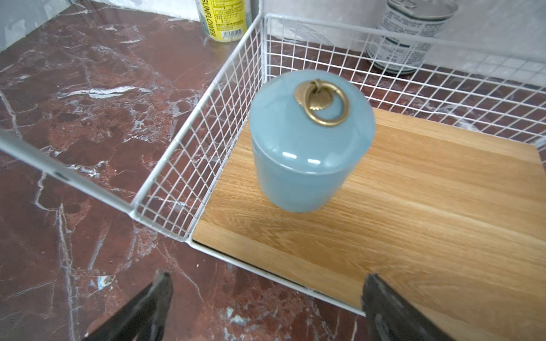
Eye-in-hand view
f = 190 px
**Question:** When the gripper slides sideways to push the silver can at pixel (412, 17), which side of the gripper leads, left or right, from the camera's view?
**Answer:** right

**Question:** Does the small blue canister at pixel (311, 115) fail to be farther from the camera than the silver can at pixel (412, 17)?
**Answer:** yes

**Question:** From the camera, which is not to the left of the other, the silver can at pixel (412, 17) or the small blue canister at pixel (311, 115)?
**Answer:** the silver can

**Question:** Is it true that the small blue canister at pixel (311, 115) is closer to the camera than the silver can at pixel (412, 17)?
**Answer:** yes

